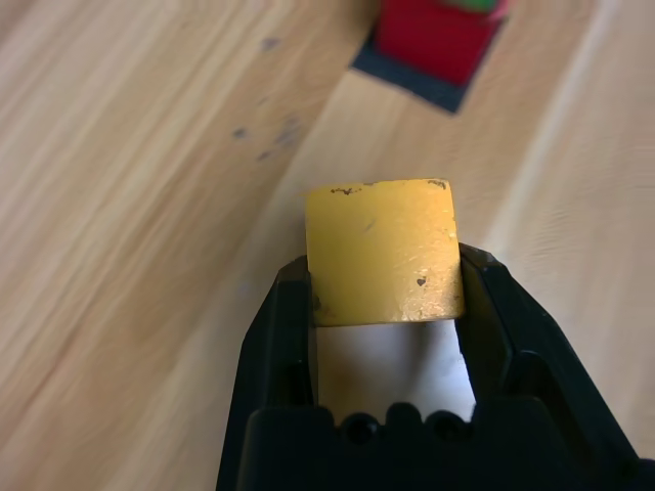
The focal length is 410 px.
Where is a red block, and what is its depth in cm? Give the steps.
Location: (442, 40)
Edges: (378, 28), (484, 50)
Size in the image = sqrt((484 - 378)^2 + (50 - 28)^2) = 108 px
Actual size ≈ 4.2 cm
Depth = focal length * actual size / size in the image = 410 * 4.2 / 108 = 15.9 cm
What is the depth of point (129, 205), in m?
0.16
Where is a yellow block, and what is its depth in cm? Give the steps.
Location: (383, 248)
Edges: (308, 256), (457, 248)
Size in the image = sqrt((457 - 308)^2 + (256 - 248)^2) = 149 px
Actual size ≈ 4.0 cm
Depth = focal length * actual size / size in the image = 410 * 4.0 / 149 = 11.0 cm
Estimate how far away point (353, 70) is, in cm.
17.1
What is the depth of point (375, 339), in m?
0.15
